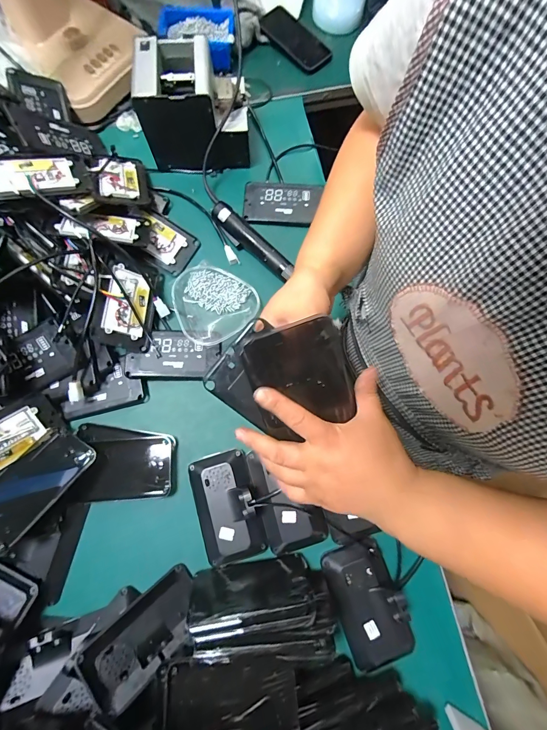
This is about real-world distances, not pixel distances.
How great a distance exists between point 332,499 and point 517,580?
15.0 cm

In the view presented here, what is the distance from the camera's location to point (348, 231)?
325 millimetres

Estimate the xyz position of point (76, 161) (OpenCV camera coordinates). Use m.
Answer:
(-0.334, -0.345, 0.549)

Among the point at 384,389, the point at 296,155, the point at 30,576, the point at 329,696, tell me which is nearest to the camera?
the point at 384,389

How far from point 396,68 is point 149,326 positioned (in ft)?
1.51

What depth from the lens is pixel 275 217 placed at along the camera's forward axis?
2.040 ft

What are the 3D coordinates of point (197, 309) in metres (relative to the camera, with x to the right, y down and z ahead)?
(-0.136, -0.100, 0.580)

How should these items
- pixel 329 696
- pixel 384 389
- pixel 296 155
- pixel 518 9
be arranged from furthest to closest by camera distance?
pixel 296 155, pixel 329 696, pixel 384 389, pixel 518 9

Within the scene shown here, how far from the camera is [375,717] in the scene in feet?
1.35

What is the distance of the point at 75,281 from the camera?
0.49 metres

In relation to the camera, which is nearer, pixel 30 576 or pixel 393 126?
pixel 393 126

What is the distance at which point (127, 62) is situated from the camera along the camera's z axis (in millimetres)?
662

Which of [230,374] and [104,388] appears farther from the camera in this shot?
[104,388]

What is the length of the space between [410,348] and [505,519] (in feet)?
0.51

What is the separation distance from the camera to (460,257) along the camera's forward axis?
22.2 centimetres

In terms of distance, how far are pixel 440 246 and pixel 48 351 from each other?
1.793 ft

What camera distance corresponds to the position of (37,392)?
1.676ft

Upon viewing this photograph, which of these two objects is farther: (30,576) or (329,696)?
(30,576)

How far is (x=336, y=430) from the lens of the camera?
29.7 cm

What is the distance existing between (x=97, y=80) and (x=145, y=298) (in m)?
0.48

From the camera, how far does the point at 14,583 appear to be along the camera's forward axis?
0.47 metres

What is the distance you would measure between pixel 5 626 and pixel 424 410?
62.8 cm

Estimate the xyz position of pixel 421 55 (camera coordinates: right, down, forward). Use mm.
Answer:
(85, -179, 186)
